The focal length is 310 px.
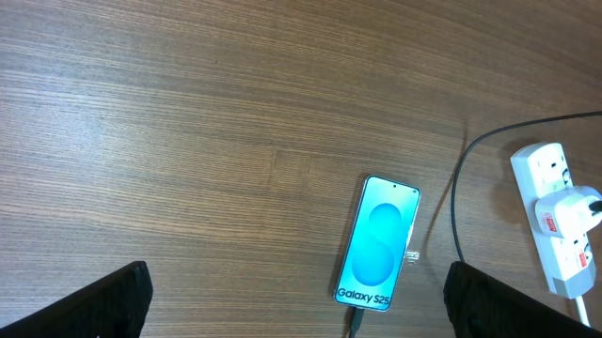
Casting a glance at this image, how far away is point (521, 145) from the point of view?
39.5 centimetres

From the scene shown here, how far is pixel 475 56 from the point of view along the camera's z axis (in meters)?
0.373

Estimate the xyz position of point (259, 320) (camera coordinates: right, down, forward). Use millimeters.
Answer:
(-45, 160, 321)

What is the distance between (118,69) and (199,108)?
0.261 feet

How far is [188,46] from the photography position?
295 mm

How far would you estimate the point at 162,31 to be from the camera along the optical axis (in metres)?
0.289

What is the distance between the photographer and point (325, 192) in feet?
1.094

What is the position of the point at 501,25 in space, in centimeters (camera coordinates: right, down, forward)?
(25.2, -18.2, 38.0)

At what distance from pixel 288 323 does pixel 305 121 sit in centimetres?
21.9

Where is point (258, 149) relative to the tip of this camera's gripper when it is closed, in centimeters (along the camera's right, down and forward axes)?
(-4.4, -5.5, 21.9)

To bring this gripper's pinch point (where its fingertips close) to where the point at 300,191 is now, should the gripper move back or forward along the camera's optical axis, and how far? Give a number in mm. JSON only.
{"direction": "forward", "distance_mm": 231}

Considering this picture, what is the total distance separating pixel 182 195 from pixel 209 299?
10.9 centimetres

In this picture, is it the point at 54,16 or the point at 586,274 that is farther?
the point at 586,274

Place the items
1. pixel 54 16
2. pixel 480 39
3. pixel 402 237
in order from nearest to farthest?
pixel 54 16 < pixel 402 237 < pixel 480 39

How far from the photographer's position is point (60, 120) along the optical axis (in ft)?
0.892

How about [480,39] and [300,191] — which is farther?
[480,39]

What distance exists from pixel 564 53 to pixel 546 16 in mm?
56

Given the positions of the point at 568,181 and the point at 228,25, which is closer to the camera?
the point at 228,25

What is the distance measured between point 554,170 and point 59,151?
544 millimetres

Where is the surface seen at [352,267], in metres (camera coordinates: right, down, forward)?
(0.056, 0.107, 0.335)

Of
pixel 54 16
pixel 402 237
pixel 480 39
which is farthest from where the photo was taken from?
pixel 480 39

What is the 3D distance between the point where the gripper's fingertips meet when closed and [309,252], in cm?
24.3

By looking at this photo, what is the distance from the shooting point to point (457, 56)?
367 mm

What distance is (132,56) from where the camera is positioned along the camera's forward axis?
28.3 centimetres

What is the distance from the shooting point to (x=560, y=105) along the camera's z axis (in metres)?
0.408

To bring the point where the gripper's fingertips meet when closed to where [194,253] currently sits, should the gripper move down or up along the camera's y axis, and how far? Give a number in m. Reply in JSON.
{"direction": "down", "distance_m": 0.050}

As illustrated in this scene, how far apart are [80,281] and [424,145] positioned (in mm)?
384
